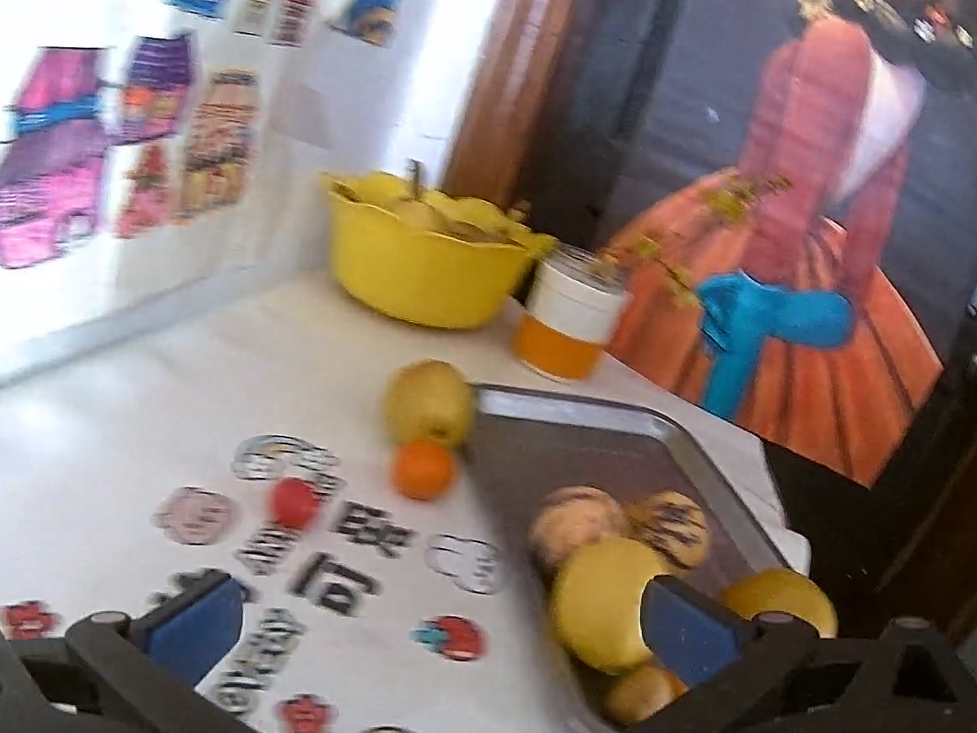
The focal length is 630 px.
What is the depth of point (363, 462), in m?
0.348
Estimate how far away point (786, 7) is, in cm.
60.4
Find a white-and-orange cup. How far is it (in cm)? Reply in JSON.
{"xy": [569, 321], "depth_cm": 51.2}
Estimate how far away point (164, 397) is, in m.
0.331
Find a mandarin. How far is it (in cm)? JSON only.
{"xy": [424, 470], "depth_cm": 32.3}
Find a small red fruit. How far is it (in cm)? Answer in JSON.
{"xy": [295, 502], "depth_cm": 27.6}
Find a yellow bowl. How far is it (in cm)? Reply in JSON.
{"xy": [416, 266], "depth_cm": 48.0}
